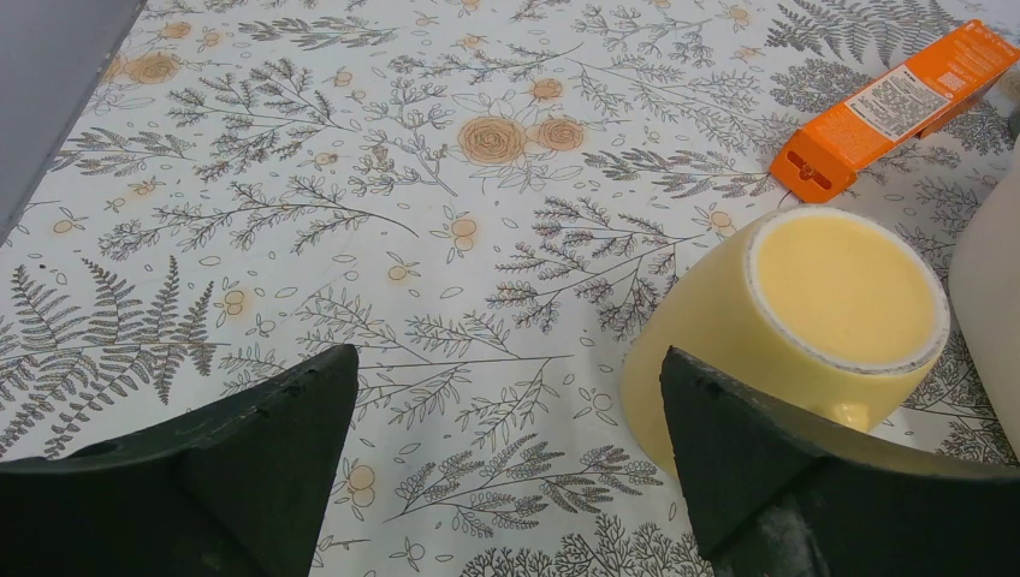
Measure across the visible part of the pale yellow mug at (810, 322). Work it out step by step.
Physical size ≈ 10.4 cm
Endpoints: (624, 365), (943, 293)
Apparent size = sqrt((943 - 624)^2 + (365 - 293)^2) = 327 px
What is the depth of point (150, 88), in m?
0.316
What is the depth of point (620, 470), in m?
0.214
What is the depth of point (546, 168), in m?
0.293
